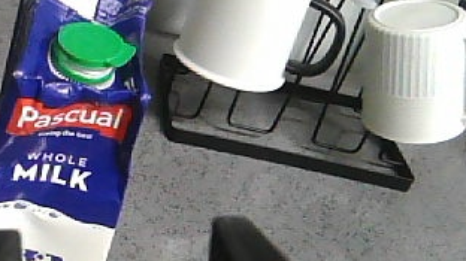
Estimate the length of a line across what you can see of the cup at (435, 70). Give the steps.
True size ≈ 11.4 cm
Edge pixels: (435, 0), (435, 142)
Apparent size = 142 - 0 = 142 px
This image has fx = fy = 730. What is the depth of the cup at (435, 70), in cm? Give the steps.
Distance from the camera = focal length * true size / apparent size = 730 * 11.4 / 142 = 58.6 cm
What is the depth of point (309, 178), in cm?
63.0
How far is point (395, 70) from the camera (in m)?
0.581
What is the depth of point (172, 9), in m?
0.803
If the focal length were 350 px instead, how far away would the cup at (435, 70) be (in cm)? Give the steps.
Distance from the camera = focal length * true size / apparent size = 350 * 11.4 / 142 = 28.1 cm
